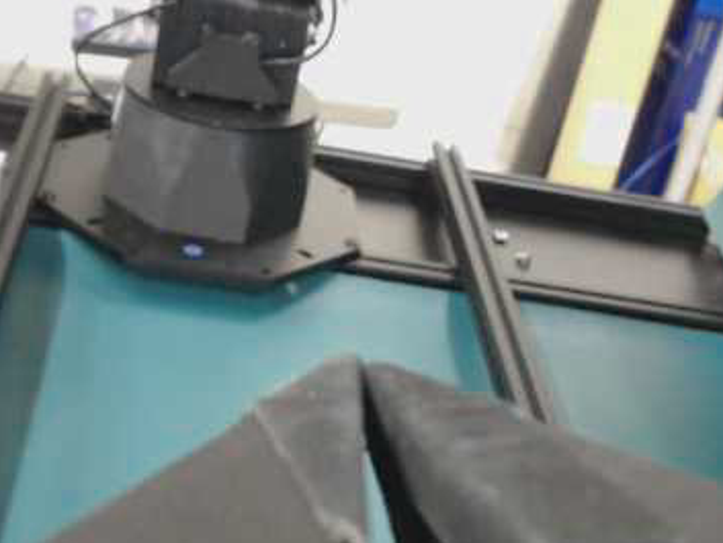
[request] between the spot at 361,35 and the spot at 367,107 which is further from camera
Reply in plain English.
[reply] The more distant is the spot at 361,35.
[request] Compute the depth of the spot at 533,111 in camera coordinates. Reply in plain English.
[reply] Its depth is about 97.7in.
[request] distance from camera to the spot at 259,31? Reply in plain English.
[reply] Approximately 29.3in.
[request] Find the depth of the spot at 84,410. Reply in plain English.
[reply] Its depth is about 25.6in.
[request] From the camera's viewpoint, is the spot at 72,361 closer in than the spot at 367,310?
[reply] yes
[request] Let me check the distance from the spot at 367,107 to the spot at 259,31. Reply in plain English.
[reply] I'd say 24.6in.
